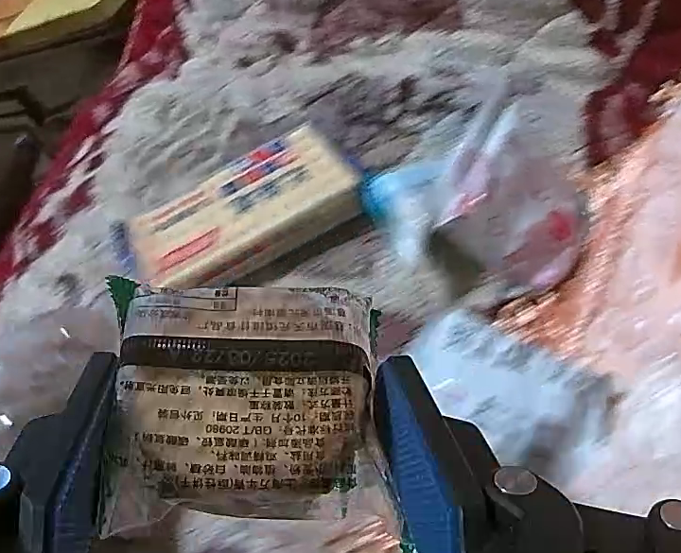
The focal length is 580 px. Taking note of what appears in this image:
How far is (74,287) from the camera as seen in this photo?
0.969 ft

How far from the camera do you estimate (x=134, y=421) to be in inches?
3.99

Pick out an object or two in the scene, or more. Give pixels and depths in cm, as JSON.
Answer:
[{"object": "square sealed packet", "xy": [243, 404], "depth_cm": 10.7}]

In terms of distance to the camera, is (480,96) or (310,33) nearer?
(480,96)

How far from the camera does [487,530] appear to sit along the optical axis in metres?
0.074

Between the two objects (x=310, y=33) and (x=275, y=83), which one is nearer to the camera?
(x=275, y=83)

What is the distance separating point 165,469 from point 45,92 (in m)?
0.733

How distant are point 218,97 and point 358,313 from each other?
26.0cm

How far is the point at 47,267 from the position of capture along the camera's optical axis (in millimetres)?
311

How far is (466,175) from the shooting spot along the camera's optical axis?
21.0cm

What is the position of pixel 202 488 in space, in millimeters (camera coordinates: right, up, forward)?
(-24, -39, 99)

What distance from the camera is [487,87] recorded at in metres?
0.300

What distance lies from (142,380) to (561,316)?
168 millimetres

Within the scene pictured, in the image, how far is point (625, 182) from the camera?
226 millimetres

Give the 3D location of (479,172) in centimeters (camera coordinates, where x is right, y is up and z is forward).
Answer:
(5.2, 3.7, 20.9)

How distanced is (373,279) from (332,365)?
0.458 ft

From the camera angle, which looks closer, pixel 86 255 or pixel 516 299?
pixel 516 299

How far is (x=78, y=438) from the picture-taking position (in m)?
0.083
